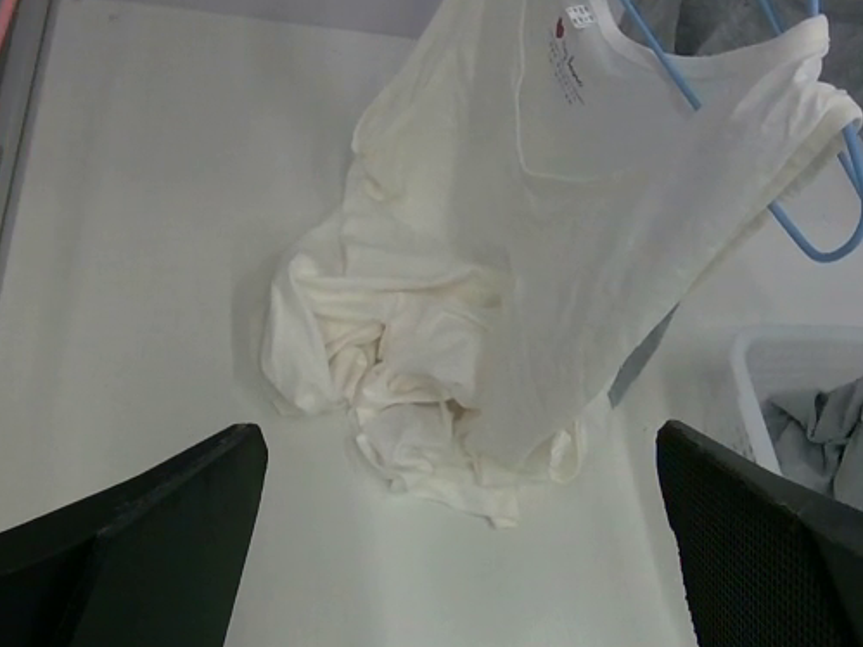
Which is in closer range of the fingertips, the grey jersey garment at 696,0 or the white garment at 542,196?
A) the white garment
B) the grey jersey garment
A
